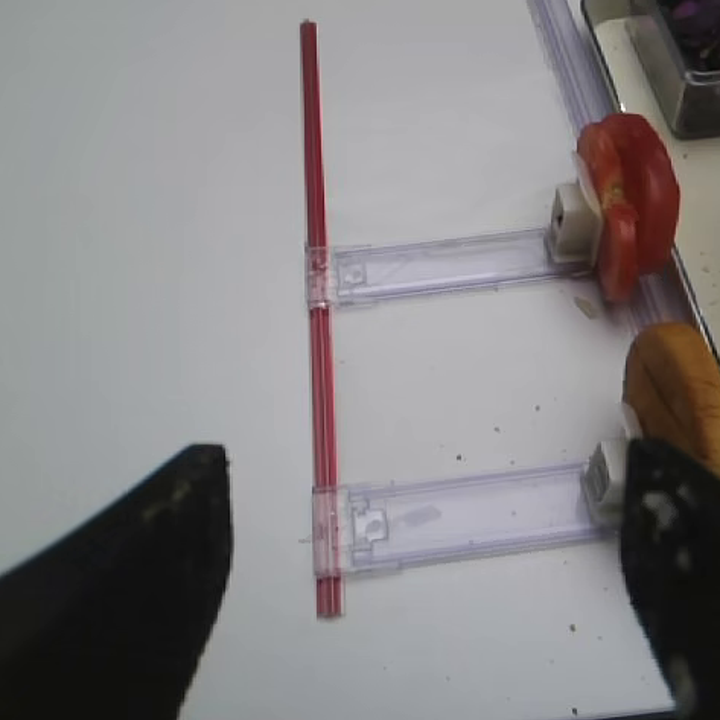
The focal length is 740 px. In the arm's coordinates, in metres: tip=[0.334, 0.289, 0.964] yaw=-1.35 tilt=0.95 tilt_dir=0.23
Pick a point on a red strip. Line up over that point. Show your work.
Red strip: pixel (320, 318)
Where the gripper would land: (431, 678)
Error right in the picture ≈ -0.053 m
Error up in the picture ≈ 0.166 m
Picture right, in the arm's axes = (cos(yaw), sin(yaw)) = (cos(-1.35), sin(-1.35)) = (0.219, -0.976)
Picture up, in the arm's axes = (-sin(yaw), cos(yaw)) = (0.976, 0.219)
Move = error right * picture right + error up * picture up = -0.053 * (0.219, -0.976) + 0.166 * (0.976, 0.219) = (0.150, 0.088) m
Target = tip + move = (0.334, 0.289) + (0.150, 0.088) = (0.484, 0.377) m
Length of the move = sqrt(0.150^2 + 0.088^2) = 0.174 m
Lined up before moving (within 0.02 m)? 0.174 >= 0.02, so no
